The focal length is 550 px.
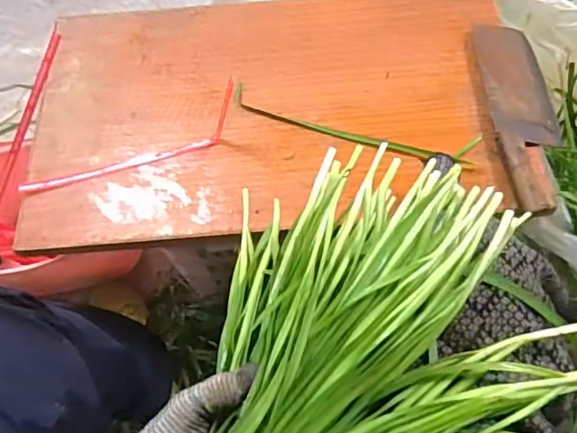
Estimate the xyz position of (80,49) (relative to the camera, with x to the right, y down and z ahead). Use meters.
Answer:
(-0.280, -0.226, 0.756)

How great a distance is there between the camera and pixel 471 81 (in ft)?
2.258

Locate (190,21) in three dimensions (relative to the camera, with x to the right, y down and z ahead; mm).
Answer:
(-136, -272, 773)

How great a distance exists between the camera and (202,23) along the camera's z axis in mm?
771

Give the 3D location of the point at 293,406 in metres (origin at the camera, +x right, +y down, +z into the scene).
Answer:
(0.003, 0.118, 0.344)

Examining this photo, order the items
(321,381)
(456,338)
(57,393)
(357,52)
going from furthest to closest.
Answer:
(357,52), (57,393), (456,338), (321,381)

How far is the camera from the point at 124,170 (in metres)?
0.667

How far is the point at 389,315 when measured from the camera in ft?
1.168

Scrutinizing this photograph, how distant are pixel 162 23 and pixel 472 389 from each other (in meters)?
0.632

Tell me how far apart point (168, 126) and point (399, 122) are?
0.939 feet

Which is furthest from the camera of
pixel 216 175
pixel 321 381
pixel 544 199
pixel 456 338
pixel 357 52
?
pixel 357 52

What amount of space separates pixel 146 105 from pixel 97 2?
682 mm

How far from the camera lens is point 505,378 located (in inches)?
15.05

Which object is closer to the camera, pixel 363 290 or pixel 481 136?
pixel 363 290

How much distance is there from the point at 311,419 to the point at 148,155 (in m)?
0.429

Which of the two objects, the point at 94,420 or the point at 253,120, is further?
the point at 253,120

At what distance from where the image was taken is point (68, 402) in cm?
45.5

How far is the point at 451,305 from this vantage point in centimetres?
35.7

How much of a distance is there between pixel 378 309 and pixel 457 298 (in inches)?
2.06

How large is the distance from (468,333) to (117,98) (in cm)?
53.6

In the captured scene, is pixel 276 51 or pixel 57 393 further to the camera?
pixel 276 51

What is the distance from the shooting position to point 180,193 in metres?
0.649

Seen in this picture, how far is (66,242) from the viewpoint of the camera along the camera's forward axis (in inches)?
25.40
